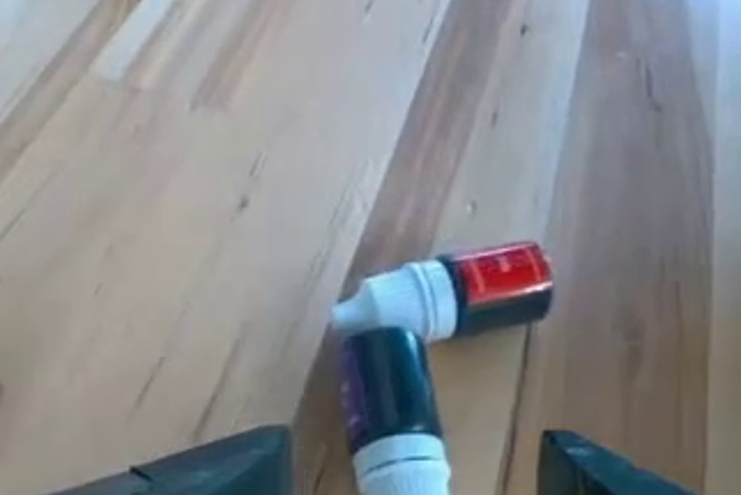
Question: Which one, up or down in the camera frame, makes the tool point straight at the white cap at [399, 463]?
1) down
2) up
Answer: 1) down

Question: What's the depth to the red-labelled bottle at [470, 293]?
1) 160 millimeters
2) 105 millimeters
Answer: 1) 160 millimeters

Question: How far should the hand move laterally to line up with the white cap at [399, 463]?
Answer: left: 2 millimeters

Question: How much reach is still needed along the approach axis to get level with the white cap at [399, 463]?
Answer: 24 millimeters

Question: Is the red-labelled bottle at [470, 293] leftward or rightward of the gripper?
1) left
2) right
Answer: 2) right

